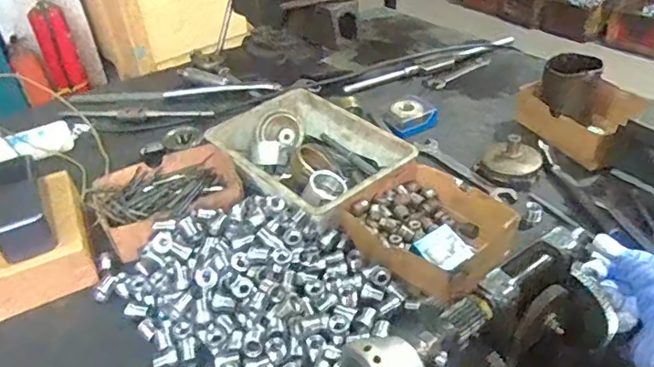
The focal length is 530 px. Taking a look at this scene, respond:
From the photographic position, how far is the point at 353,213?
620 mm

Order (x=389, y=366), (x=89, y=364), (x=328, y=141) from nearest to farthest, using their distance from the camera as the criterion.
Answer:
(x=389, y=366) → (x=89, y=364) → (x=328, y=141)

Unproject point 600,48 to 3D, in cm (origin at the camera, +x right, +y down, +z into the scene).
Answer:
(125.5, -61.8, 244.3)

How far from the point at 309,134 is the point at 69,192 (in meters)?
0.336

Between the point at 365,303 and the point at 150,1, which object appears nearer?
the point at 365,303

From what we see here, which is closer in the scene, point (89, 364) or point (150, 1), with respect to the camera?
point (89, 364)

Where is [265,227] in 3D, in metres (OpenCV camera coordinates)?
(-0.070, 0.050, 0.605)

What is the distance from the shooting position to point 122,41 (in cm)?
217.8

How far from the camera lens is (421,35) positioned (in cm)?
116.2

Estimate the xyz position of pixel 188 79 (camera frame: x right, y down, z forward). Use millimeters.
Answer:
(-258, -193, 992)

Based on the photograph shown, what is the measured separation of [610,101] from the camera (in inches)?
30.87

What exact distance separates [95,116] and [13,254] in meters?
0.402

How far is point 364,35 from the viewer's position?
3.811ft

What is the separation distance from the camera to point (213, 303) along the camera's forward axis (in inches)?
21.32

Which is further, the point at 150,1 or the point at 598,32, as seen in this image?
the point at 598,32

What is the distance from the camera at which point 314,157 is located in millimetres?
724

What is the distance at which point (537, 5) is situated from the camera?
260.3cm

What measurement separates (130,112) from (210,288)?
49.2 cm

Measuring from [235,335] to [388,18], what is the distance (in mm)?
903

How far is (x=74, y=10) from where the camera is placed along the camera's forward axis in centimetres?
219.4

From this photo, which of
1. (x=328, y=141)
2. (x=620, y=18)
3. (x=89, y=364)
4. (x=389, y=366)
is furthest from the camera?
(x=620, y=18)

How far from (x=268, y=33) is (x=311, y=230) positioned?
58.5cm

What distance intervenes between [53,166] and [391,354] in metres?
0.712
